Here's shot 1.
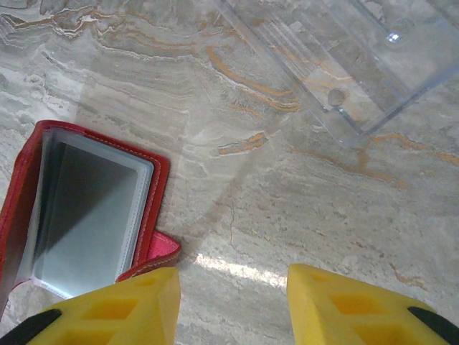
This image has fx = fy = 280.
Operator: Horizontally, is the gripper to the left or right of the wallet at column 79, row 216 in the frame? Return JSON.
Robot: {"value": "right"}
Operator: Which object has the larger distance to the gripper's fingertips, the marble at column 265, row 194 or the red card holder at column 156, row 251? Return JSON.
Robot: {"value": "red card holder"}
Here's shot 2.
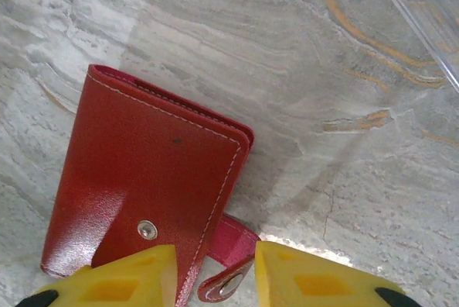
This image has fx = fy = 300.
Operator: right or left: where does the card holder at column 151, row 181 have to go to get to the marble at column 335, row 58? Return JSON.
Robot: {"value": "right"}
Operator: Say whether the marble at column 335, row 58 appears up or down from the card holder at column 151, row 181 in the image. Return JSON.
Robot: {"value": "up"}
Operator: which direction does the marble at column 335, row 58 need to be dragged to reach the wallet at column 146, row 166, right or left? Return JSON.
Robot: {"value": "left"}
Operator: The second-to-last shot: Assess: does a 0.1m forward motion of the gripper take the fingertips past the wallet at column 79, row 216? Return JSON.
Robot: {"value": true}
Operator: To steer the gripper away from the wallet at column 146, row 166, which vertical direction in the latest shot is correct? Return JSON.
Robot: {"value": "down"}
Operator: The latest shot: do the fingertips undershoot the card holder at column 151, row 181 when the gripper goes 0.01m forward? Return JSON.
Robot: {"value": true}
